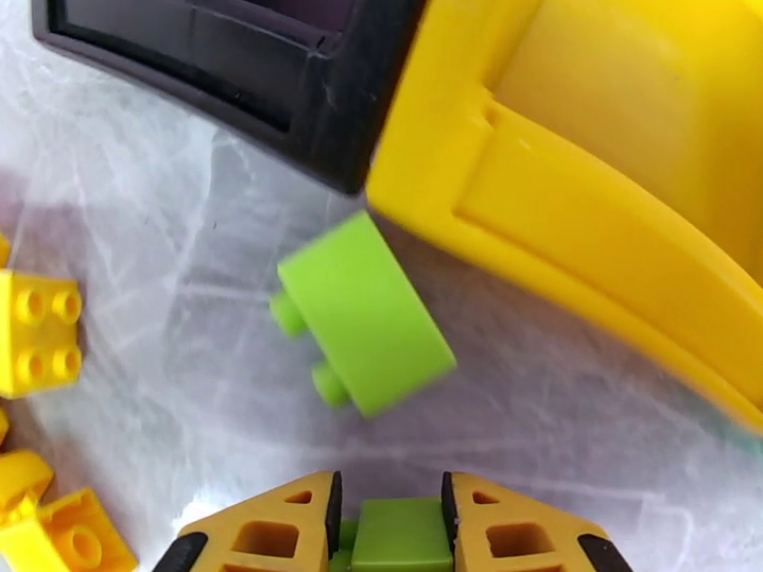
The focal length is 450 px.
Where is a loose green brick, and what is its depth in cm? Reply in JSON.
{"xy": [367, 316], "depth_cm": 7.7}
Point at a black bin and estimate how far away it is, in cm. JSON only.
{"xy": [220, 40], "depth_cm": 7.2}
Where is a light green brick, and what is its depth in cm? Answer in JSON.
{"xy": [401, 524], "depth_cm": 7.9}
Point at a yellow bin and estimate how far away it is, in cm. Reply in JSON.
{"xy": [610, 188], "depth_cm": 6.2}
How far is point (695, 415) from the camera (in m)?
0.10
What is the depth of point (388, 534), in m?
0.08
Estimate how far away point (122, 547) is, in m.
0.10
